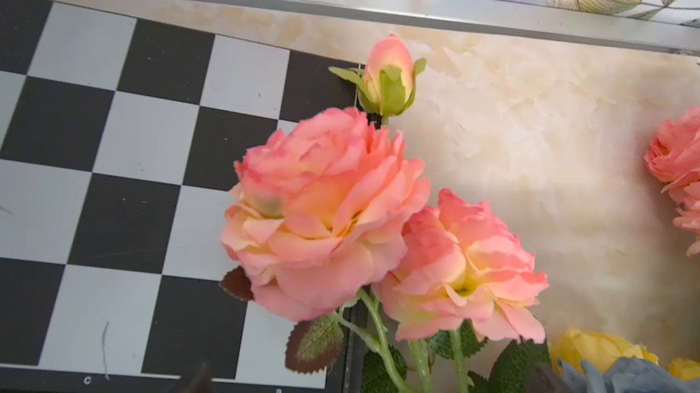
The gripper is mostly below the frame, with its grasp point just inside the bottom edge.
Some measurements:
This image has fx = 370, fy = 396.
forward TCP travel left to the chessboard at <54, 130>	8.5 cm
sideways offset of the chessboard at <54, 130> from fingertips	13.4 cm to the left
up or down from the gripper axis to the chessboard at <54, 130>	up
